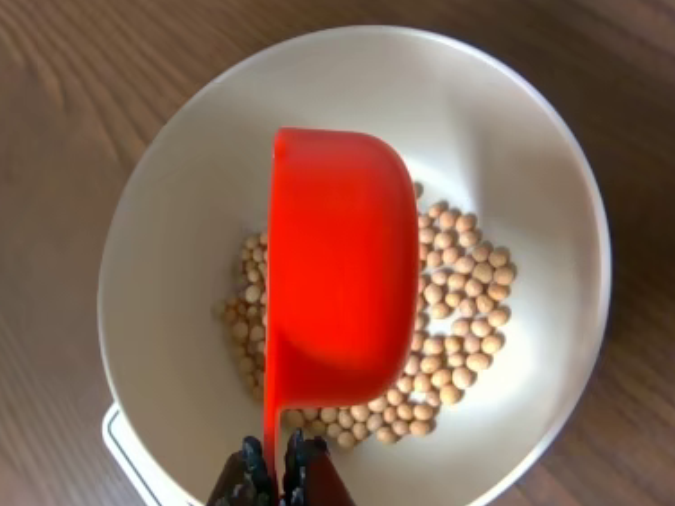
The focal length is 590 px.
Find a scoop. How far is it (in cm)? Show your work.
Location: (341, 225)
Opposite edges: (270, 301), (414, 306)
Size in pixels = √((414 - 270)² + (306 - 301)²) = 144 px
True size ≈ 2.6 cm
Distance from the camera = focal length · true size / size in pixels = 590 · 2.6 / 144 = 10.7 cm
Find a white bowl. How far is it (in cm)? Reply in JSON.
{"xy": [401, 85], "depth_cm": 20.4}
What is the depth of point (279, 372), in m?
0.100
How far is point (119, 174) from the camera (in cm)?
36.8
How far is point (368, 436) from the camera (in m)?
0.225
